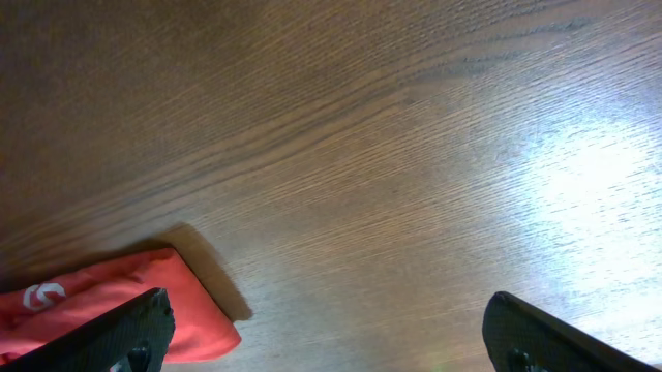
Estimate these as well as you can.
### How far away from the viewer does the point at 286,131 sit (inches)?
Somewhere near 9in.

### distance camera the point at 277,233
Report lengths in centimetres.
27cm, roughly.

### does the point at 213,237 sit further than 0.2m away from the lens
Yes.

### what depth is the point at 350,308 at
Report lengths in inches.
Roughly 12in from the viewpoint.

